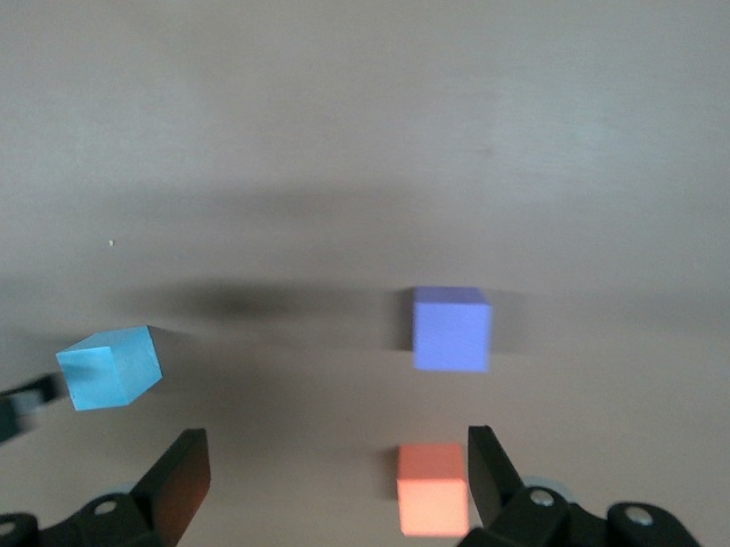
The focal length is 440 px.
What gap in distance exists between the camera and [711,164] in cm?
37.2

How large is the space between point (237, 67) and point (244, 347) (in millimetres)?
271

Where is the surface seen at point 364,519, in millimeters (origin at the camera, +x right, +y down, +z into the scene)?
(-4, 275, 494)

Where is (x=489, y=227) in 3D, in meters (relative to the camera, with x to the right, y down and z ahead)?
(0.112, -0.044, 0.405)

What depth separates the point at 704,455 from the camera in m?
0.433

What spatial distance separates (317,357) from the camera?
0.454m

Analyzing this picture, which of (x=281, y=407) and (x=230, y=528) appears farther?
(x=230, y=528)

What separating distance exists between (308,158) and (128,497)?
1.119ft

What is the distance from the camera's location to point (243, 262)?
17.29 inches

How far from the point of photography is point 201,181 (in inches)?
16.73

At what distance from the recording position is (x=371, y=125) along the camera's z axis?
396 mm

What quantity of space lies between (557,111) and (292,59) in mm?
235

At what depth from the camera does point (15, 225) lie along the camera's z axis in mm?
457

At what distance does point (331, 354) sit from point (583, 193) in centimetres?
28.3

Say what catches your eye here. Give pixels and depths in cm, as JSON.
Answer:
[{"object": "purple block", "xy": [452, 334], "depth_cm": 36.5}]

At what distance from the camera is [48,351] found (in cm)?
49.0

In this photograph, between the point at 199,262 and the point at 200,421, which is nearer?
the point at 199,262
